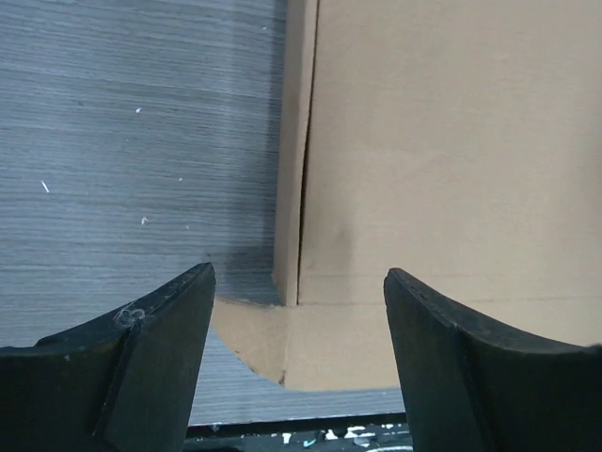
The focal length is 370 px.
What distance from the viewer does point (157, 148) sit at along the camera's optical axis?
0.719ft

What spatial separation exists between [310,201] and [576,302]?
189 mm

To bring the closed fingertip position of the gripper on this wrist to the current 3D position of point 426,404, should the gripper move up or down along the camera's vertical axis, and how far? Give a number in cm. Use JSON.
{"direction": "down", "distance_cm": 3.1}

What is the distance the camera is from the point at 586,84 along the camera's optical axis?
0.662ft

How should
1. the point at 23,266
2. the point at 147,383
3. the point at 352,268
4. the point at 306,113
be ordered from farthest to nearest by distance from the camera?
the point at 23,266, the point at 352,268, the point at 306,113, the point at 147,383

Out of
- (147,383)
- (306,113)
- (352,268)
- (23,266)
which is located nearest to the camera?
(147,383)

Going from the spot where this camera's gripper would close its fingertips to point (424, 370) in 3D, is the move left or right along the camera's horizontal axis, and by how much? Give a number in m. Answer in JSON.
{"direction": "right", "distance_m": 0.036}

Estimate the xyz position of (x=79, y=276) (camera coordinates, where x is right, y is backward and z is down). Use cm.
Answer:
(-13.8, -22.6, 3.0)

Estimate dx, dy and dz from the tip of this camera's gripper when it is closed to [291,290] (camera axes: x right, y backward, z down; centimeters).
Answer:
(-0.3, -4.2, 1.6)

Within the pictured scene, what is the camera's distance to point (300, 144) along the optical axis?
177 millimetres

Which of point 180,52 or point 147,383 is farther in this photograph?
point 180,52

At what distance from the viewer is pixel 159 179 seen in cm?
22.3

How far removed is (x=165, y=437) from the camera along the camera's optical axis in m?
0.098

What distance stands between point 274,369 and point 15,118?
0.200 m

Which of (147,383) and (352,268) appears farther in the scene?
(352,268)

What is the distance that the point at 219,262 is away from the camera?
24.3cm

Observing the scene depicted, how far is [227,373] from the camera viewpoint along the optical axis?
0.862 ft

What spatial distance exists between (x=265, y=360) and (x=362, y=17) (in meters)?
0.185

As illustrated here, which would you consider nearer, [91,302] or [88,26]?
[88,26]

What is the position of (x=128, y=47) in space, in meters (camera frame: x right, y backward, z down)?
(-0.097, -0.204, -0.101)

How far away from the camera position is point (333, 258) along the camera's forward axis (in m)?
0.193

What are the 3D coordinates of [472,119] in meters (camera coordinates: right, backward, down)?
(0.090, -0.192, -0.057)

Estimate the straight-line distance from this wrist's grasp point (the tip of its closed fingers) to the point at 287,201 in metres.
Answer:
0.054

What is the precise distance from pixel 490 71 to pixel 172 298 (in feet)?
0.618

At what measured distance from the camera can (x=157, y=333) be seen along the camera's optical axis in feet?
0.306

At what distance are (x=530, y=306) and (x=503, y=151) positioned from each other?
99 mm

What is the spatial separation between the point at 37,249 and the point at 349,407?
24.7 centimetres
